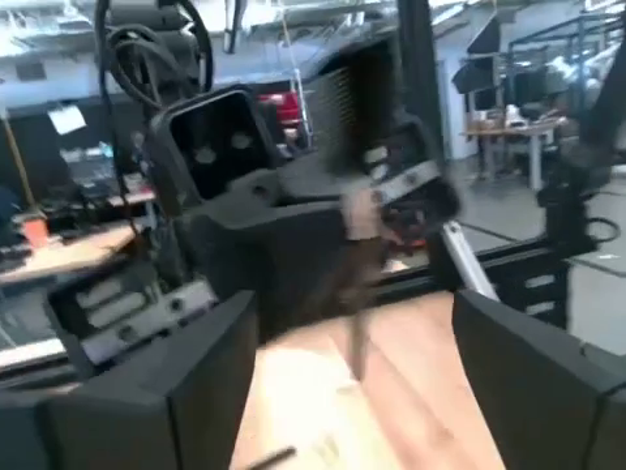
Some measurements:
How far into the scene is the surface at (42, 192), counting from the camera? 4.06 metres or so.
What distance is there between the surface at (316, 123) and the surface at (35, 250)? Straight line: 2.15 metres.
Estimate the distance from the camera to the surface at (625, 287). Close to 2.36 metres.
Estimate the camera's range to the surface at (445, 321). That's 0.53 metres.
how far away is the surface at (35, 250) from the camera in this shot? Roughly 1.93 metres.
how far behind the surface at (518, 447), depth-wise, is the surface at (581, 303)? Roughly 2.21 metres.
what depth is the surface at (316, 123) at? Close to 0.19 metres.
